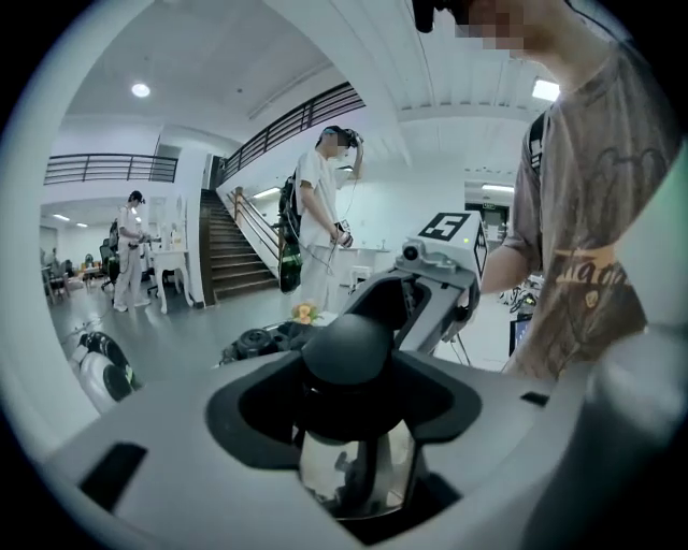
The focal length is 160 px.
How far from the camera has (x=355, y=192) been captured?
3.30 m

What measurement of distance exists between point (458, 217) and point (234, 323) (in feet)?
6.47

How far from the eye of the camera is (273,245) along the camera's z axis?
3.03 meters

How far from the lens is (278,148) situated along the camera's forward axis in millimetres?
2573

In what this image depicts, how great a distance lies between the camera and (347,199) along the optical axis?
3402 mm

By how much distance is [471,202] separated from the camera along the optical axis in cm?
360.5

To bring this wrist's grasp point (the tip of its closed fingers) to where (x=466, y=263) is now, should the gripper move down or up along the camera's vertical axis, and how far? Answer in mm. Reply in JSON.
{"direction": "up", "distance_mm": 63}

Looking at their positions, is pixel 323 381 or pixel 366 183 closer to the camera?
pixel 323 381

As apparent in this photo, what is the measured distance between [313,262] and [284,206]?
41.6 centimetres

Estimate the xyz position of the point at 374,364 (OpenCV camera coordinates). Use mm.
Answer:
(18, 53, 86)

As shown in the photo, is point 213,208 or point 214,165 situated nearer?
point 213,208

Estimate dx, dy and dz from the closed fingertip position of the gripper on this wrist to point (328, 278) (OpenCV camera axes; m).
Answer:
(-0.114, -0.015, 0.978)

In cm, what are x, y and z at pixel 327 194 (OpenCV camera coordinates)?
(-10.2, -47.9, 93.1)

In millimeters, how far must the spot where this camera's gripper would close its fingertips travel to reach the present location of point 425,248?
137

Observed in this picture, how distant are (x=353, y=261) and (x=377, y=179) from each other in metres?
1.77

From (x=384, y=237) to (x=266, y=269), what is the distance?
245.6cm

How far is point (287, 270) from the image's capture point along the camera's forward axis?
0.99 metres

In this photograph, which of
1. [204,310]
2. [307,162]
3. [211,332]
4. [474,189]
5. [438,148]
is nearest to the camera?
[307,162]

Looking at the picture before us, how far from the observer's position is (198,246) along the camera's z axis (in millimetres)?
1599

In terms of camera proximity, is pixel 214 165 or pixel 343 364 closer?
pixel 343 364

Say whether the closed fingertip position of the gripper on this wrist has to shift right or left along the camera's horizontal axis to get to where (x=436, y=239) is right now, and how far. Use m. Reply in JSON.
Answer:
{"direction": "right", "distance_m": 0.096}

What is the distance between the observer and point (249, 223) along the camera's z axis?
3.38 meters

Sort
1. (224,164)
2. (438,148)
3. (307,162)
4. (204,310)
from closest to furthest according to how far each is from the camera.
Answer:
1. (307,162)
2. (204,310)
3. (438,148)
4. (224,164)

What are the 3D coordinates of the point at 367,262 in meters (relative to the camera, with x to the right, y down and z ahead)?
(0.456, -0.206, 3.162)

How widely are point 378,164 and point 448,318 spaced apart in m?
3.70

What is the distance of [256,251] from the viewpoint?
130.13 inches

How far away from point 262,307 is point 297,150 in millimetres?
2888
